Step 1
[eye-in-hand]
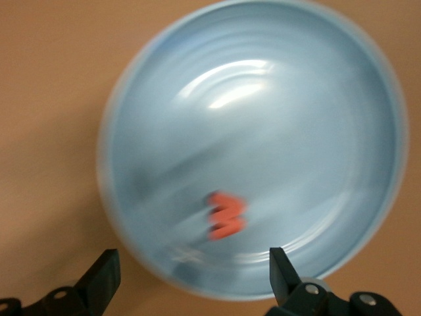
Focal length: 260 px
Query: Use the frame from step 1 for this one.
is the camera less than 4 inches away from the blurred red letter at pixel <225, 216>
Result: nope
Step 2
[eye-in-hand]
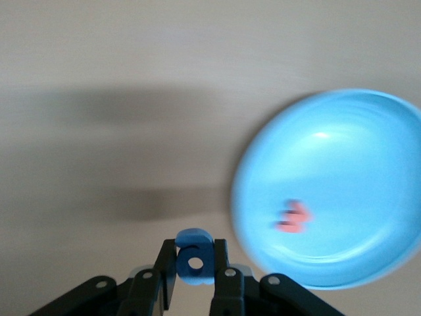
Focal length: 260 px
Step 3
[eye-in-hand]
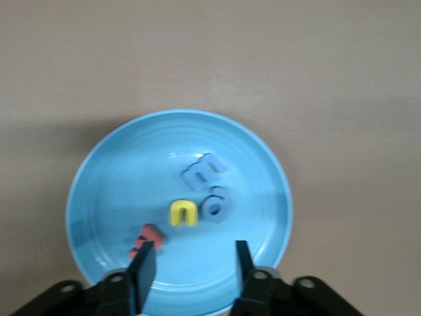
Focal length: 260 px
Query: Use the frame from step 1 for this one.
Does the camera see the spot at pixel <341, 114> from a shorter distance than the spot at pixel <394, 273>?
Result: yep
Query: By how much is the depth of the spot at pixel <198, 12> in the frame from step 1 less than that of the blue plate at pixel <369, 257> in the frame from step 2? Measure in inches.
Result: 4.9 inches
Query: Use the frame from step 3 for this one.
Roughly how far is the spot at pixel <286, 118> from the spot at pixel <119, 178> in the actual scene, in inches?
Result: approximately 6.6 inches
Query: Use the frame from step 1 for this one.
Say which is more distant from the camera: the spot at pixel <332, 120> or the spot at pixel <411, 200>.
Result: the spot at pixel <411, 200>
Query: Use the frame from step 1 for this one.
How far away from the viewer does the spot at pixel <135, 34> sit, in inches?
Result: approximately 6.4 inches
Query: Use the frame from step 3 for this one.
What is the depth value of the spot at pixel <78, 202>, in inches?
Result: approximately 8.6 inches
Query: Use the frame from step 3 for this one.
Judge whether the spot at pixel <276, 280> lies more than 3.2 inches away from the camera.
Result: yep
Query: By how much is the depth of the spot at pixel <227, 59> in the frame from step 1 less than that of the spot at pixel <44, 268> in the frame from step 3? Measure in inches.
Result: 3.0 inches
